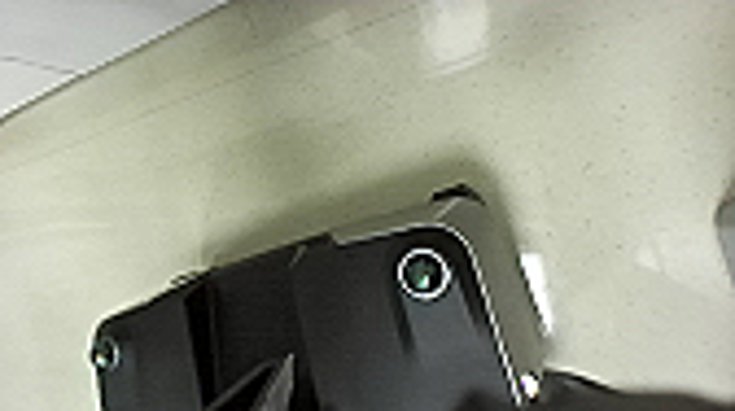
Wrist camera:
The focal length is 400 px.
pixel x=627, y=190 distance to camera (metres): 0.587
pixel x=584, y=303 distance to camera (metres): 0.607
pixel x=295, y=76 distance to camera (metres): 0.801
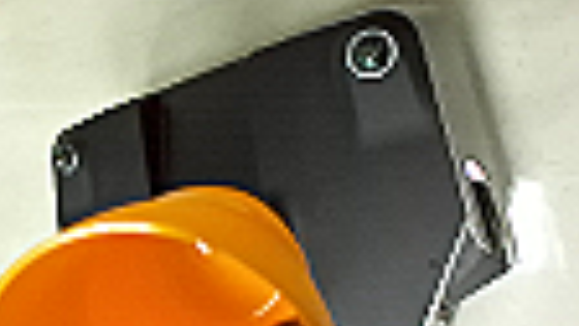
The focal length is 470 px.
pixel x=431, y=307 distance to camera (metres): 0.510
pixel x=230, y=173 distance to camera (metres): 0.663
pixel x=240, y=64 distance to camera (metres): 0.674
